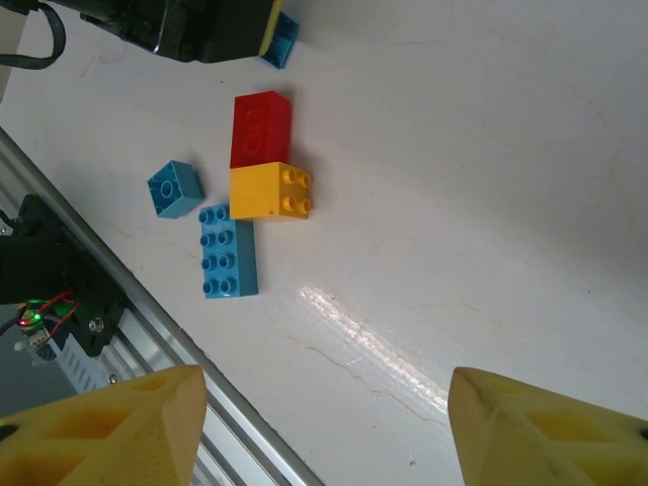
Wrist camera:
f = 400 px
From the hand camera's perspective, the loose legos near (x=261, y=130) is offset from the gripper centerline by 2.3 cm up.
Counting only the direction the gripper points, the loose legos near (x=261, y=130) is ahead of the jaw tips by 18.7 cm.
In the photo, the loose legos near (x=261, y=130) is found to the left of the gripper.
